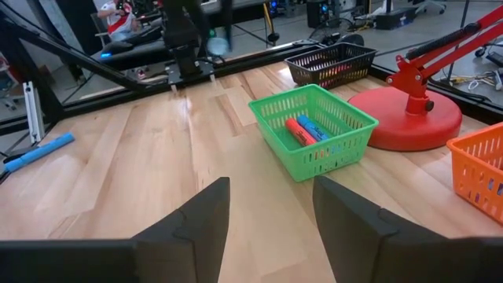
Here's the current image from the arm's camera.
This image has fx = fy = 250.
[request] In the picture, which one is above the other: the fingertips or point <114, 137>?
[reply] Point <114, 137> appears above the fingertips in the picture.
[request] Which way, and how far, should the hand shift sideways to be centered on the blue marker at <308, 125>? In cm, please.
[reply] I'd say 7.7 centimetres right.
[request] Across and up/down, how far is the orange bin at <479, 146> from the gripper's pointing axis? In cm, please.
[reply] Move the gripper 21.4 centimetres right and 3.3 centimetres down.
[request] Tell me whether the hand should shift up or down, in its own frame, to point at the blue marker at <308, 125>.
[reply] It's down in the gripper's frame.
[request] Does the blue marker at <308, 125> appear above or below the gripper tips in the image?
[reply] In the image, the blue marker at <308, 125> is above the gripper tips.
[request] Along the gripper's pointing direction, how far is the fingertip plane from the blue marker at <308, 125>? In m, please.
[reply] About 0.267 metres, forward only.
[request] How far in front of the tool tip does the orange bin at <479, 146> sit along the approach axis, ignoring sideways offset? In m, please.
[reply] 0.133 metres.
